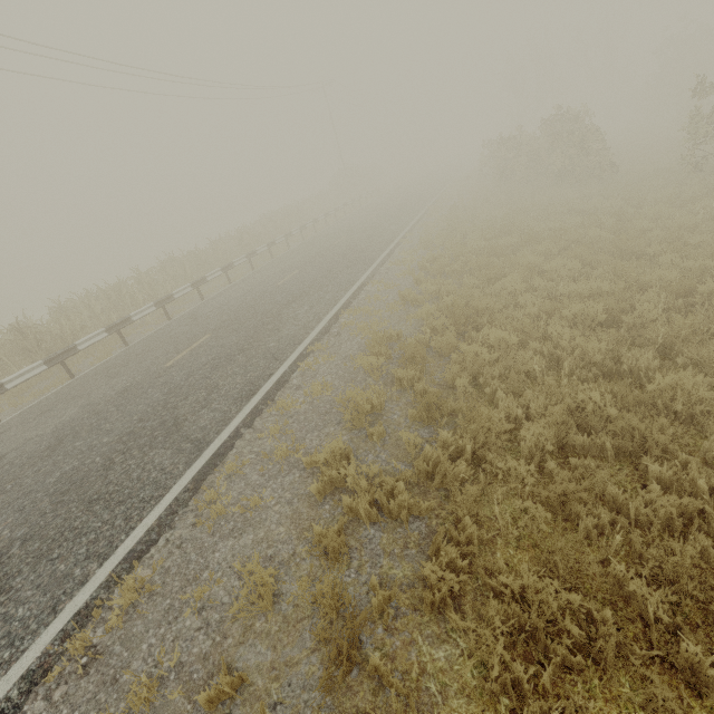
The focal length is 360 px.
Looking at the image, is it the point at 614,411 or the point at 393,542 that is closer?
the point at 393,542

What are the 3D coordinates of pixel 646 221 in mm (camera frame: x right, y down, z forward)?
(8002, -3746, 9867)

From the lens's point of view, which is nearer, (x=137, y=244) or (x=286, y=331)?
(x=286, y=331)

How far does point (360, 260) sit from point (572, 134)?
1188 cm

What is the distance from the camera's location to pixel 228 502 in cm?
501

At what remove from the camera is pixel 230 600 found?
379 cm

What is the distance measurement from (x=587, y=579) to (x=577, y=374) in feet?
9.98

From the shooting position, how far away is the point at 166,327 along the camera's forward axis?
42.1ft

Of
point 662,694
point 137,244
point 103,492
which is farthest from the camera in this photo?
point 137,244

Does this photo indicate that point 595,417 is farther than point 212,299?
No

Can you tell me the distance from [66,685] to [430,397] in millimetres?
4994

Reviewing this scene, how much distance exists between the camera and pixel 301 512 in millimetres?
4559

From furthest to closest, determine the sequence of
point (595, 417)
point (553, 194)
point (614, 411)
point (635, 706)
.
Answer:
point (553, 194) > point (595, 417) > point (614, 411) > point (635, 706)

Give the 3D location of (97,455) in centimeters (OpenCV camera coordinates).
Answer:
(-463, 176, 637)

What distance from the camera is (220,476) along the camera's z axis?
5.37 m

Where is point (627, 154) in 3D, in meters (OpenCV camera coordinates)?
(15.68, -11.73, 20.69)

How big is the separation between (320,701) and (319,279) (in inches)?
468

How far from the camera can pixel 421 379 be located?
646 centimetres

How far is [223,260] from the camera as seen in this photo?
808 inches

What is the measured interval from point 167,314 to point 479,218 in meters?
14.4

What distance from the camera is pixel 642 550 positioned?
10.8 feet
